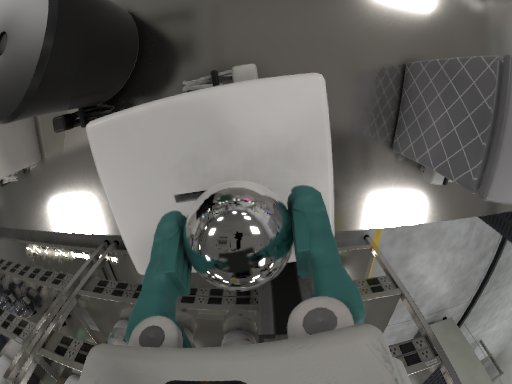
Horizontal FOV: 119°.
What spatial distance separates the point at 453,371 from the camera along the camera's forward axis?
1.893 feet

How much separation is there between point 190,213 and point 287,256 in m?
0.043

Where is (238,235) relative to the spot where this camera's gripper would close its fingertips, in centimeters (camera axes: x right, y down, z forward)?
(0.2, 0.2, -3.6)

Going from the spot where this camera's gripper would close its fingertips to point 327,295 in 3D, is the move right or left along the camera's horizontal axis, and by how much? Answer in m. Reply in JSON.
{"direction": "right", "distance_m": 0.030}

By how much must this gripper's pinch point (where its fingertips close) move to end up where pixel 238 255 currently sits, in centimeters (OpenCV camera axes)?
(0.2, 0.9, -3.6)

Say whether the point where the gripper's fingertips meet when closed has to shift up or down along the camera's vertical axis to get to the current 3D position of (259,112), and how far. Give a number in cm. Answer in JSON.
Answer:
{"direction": "up", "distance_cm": 6.1}

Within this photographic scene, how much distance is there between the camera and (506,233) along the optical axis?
1.127 meters

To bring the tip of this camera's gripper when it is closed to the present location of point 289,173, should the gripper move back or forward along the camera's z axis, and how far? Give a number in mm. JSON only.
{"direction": "forward", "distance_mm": 36}

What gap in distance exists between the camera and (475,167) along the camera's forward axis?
0.163 m

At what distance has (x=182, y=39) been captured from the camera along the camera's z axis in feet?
0.888

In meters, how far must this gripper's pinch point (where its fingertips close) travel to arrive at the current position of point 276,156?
0.052

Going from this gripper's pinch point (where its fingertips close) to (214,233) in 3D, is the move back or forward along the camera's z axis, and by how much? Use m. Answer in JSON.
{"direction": "back", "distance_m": 0.035}

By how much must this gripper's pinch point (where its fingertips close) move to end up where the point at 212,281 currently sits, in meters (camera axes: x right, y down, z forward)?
(-0.009, 0.023, -0.028)

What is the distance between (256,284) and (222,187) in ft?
0.136

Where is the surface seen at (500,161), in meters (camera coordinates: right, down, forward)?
(0.210, -0.026, 0.137)

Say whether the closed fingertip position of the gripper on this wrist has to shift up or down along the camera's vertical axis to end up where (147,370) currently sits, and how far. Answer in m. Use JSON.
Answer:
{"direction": "down", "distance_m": 0.025}

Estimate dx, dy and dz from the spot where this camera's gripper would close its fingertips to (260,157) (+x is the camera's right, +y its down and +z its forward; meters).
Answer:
(0.011, -0.035, 0.032)

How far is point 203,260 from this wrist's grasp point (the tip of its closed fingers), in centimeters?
3.7

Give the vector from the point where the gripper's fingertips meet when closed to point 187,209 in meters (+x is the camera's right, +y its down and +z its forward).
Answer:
(-0.039, -0.001, 0.046)

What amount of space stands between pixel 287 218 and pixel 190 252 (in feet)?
0.136
